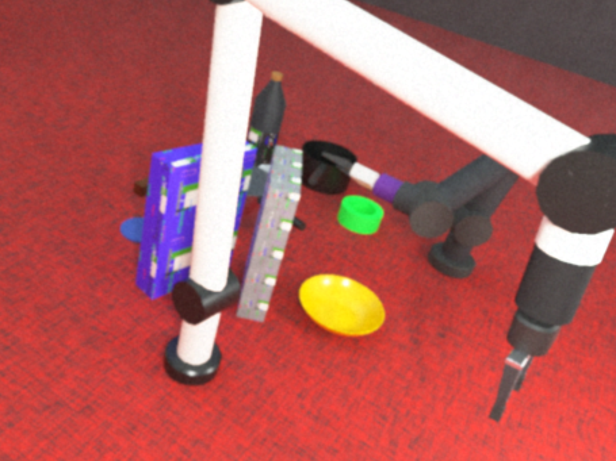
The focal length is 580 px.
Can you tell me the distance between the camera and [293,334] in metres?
1.161

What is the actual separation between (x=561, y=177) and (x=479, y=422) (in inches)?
27.99

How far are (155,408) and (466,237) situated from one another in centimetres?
85.5

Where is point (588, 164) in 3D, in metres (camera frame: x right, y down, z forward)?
(0.236, -0.056, 0.505)

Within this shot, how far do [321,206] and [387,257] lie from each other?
25.4 centimetres

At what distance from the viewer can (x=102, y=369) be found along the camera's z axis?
961mm

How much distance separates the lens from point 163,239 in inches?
41.78

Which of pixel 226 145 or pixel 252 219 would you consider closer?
pixel 226 145

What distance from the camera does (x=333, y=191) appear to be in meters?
1.696

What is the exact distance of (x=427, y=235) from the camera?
126.4 centimetres

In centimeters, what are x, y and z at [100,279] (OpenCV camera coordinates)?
(-42.0, 9.9, 114.3)

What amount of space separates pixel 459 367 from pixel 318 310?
307 millimetres

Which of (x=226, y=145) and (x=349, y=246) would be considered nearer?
(x=226, y=145)

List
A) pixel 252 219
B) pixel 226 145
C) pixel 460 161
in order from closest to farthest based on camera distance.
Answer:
1. pixel 226 145
2. pixel 252 219
3. pixel 460 161

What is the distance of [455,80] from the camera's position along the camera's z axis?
57.0 cm

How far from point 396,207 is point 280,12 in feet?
2.330

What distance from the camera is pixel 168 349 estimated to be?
99.2 centimetres

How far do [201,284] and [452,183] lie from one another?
2.105 ft

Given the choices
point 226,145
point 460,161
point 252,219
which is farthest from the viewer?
point 460,161

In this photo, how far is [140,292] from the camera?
114.2 centimetres

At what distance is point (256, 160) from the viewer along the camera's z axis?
161.1 cm

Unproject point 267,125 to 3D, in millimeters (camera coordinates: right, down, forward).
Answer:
(-111, -287, 1555)
